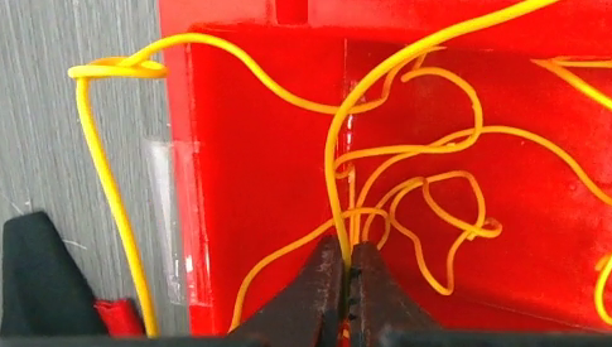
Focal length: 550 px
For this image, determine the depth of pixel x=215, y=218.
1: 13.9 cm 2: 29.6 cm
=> 1
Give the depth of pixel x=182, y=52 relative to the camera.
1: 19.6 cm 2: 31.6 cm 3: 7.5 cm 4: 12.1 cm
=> 4
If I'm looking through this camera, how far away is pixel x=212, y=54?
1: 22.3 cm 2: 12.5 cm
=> 2
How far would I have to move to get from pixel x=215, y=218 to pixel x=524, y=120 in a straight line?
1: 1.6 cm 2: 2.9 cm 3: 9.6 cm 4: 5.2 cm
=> 3
